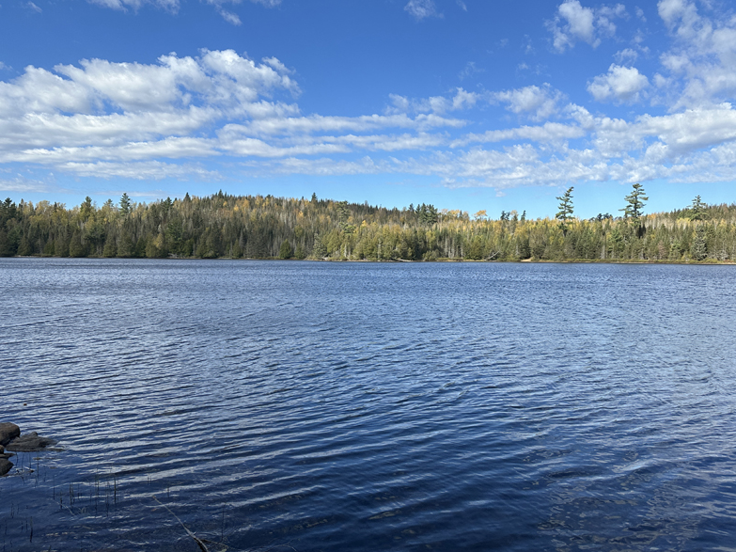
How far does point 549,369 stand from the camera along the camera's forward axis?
86.2ft

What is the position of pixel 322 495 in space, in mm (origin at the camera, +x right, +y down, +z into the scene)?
(-1115, 5435, 12470)

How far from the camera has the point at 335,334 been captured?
122 feet

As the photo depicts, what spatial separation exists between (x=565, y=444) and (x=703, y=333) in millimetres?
29069

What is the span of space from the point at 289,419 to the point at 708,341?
30.7 metres

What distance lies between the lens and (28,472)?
46.2 feet

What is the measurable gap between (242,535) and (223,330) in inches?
1146

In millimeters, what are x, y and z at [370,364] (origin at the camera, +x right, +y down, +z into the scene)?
(157, 4822, 27345)

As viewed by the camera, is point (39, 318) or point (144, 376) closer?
point (144, 376)

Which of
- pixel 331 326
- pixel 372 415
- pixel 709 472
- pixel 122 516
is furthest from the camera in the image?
pixel 331 326

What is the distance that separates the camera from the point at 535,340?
34381 millimetres

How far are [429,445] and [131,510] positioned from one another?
852 cm

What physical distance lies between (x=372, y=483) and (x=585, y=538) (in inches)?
202

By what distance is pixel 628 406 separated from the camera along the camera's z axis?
19.9m

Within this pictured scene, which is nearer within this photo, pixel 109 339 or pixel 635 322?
pixel 109 339

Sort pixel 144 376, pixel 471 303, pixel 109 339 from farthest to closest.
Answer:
pixel 471 303
pixel 109 339
pixel 144 376

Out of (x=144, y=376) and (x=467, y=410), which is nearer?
(x=467, y=410)

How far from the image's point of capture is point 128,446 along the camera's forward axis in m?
15.8

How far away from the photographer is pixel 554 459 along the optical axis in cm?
1478

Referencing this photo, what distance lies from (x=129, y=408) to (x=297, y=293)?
5212 cm

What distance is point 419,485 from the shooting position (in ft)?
42.8

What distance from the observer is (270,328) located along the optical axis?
39559mm

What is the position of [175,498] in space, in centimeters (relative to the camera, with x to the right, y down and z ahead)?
(-472, 547, 1235)
